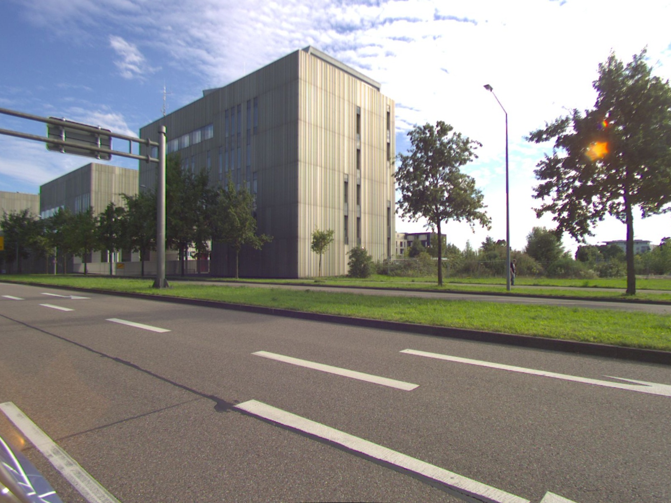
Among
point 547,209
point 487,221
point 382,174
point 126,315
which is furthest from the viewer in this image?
point 382,174

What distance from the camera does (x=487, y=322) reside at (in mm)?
7795

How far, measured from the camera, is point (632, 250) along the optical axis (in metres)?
18.3

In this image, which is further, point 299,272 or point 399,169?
point 299,272

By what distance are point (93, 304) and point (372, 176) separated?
4205 centimetres

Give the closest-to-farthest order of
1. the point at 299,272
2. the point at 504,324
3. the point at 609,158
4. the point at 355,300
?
1. the point at 504,324
2. the point at 355,300
3. the point at 609,158
4. the point at 299,272

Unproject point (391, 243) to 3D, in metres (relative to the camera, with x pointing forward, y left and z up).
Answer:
(55.76, -7.43, 1.04)

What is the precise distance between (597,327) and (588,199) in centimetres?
1498

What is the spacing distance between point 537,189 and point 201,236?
3067 cm

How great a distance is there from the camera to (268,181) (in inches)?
1836

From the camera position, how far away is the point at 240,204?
127 ft

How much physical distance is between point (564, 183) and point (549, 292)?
570 cm

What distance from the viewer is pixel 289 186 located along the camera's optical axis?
44.4m

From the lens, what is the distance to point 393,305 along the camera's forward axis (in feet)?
38.0

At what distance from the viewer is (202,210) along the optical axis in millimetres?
46727

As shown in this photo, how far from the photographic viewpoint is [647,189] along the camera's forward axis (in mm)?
18155

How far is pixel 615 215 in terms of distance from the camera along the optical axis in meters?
20.5

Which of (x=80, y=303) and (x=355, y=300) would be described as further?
(x=80, y=303)

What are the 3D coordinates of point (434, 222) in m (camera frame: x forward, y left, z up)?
(25.59, -6.09, 1.73)

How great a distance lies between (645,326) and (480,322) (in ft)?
8.83

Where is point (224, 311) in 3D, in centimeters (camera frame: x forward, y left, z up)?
(1190, 314, -165)

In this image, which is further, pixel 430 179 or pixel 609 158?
pixel 430 179

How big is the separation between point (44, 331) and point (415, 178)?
65.9 ft
